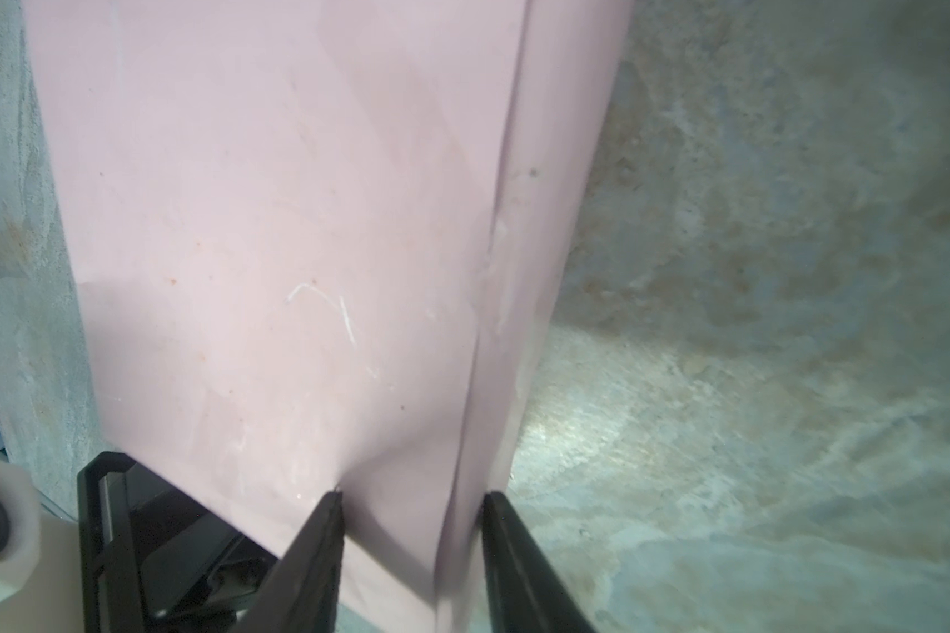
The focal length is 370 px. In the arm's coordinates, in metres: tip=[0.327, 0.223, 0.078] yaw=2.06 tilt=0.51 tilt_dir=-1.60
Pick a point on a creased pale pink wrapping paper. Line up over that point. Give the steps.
Creased pale pink wrapping paper: at (322, 138)
Going straight down, the gripper lands at: (421, 513)
Gap right in the image: about -0.016 m
Gap up in the image: about 0.083 m
Image right, in the arm's axes = (cos(yaw), sin(yaw)) = (cos(2.06), sin(2.06)) = (-0.470, 0.883)
Image up, in the arm's axes = (-sin(yaw), cos(yaw)) = (-0.883, -0.470)
Move = gap right * image right + gap up * image up = -0.016 * (-0.470, 0.883) + 0.083 * (-0.883, -0.470) = (-0.066, -0.053) m
Target = tip + move = (0.327, 0.223) + (-0.066, -0.053) = (0.261, 0.170) m
Length of the move = sqrt((-0.066)^2 + (-0.053)^2) = 0.085 m
Lined up before moving (within 0.02 m)? 0.085 >= 0.02, so no
